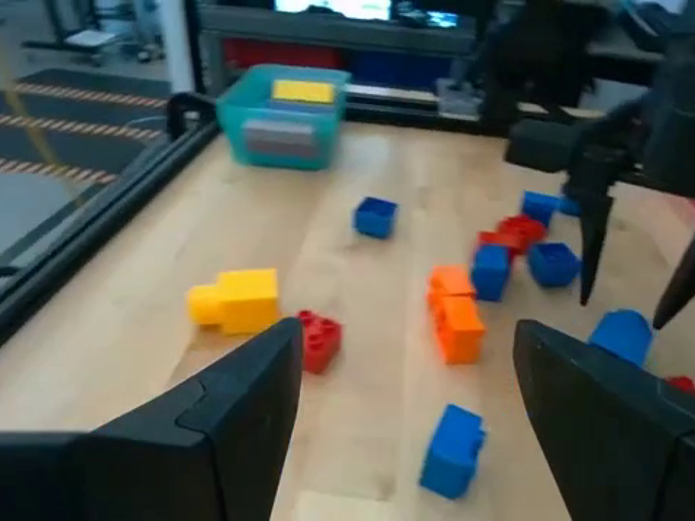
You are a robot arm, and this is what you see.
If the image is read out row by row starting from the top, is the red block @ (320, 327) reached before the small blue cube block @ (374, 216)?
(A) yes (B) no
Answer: (B)
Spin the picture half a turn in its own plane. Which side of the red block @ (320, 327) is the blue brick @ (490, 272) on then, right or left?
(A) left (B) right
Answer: (A)
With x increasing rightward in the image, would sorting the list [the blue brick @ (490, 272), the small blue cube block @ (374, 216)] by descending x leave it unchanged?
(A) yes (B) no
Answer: (A)
